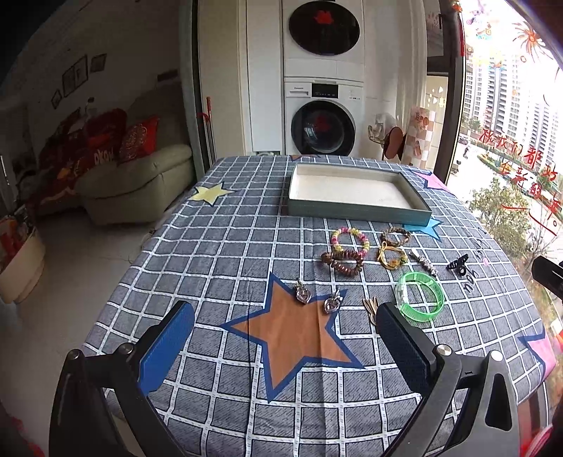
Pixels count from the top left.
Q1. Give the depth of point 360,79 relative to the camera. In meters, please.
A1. Around 1.207 m

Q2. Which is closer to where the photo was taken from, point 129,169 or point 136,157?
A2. Point 129,169

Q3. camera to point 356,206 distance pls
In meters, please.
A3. Around 0.377 m

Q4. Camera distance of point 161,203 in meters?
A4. Around 1.153 m

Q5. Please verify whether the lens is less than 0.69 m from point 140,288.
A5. Yes

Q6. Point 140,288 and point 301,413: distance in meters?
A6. Around 0.281 m

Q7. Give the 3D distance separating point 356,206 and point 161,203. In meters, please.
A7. Around 1.180 m

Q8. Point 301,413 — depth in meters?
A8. Around 0.158 m

